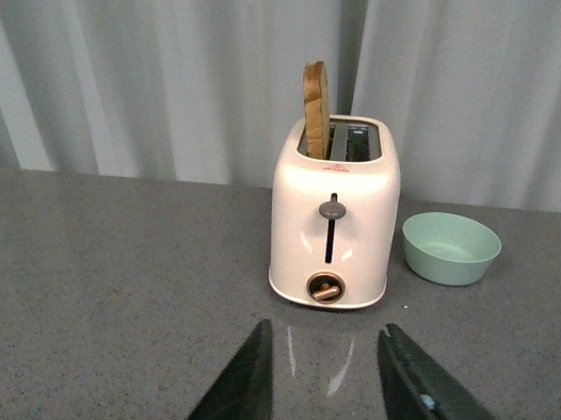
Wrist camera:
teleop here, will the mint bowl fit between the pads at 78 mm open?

No

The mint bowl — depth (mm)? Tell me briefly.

593 mm, roughly.

